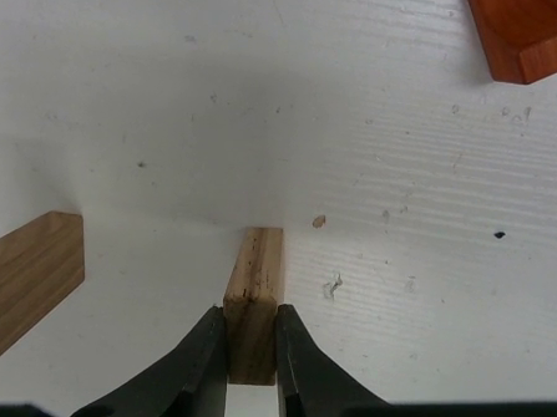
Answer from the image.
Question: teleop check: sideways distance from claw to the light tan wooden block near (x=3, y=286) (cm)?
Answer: left: 7.7 cm

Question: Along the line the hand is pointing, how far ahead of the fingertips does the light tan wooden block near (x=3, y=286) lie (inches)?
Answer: 0.3 in

